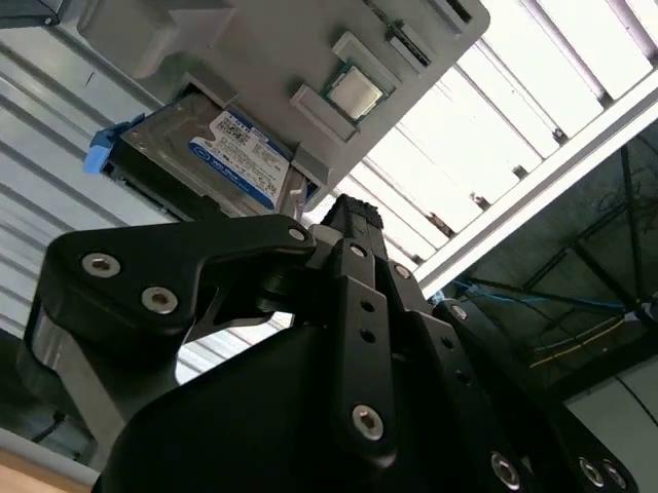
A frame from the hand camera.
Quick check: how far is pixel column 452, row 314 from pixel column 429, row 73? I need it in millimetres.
roughly 240mm
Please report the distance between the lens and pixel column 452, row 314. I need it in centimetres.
roughly 11.5cm
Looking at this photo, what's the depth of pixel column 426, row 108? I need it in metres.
roughly 0.323m
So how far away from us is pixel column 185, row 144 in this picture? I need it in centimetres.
roughly 21.8cm
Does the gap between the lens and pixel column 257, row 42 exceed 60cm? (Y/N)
N
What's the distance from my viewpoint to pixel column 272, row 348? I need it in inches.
roughly 3.1in
